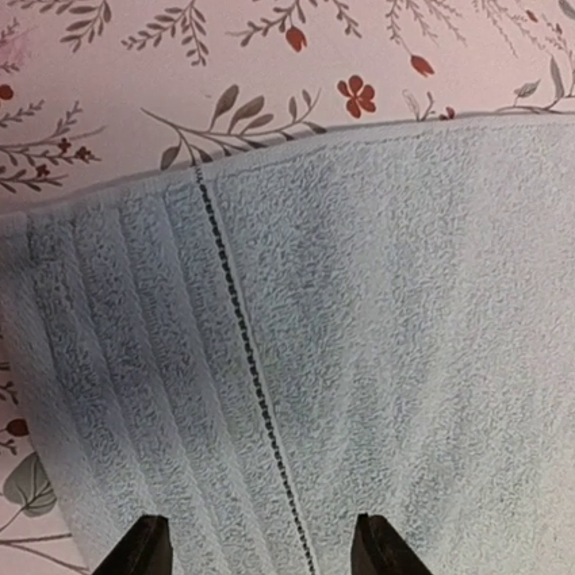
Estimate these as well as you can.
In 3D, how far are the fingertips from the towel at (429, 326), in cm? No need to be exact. 10 cm
